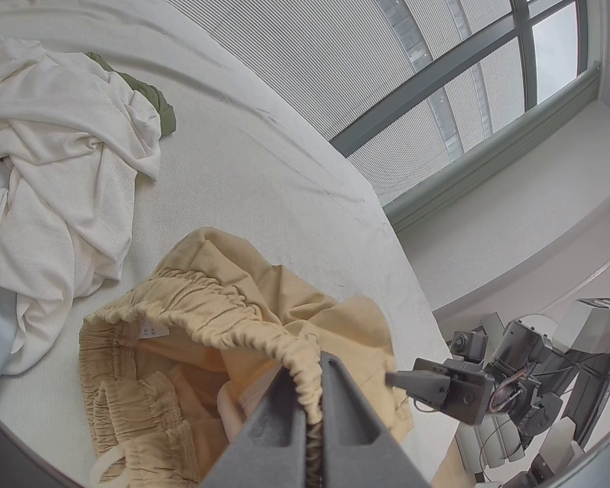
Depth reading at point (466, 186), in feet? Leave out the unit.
5.5

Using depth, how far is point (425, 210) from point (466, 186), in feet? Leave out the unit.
1.3

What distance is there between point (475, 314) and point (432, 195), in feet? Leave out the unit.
4.2

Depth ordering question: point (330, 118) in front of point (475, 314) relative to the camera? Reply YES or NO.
YES

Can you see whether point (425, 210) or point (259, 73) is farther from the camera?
point (425, 210)

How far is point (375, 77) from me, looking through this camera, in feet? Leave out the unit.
3.8

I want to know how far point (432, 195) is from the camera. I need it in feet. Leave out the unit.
5.6

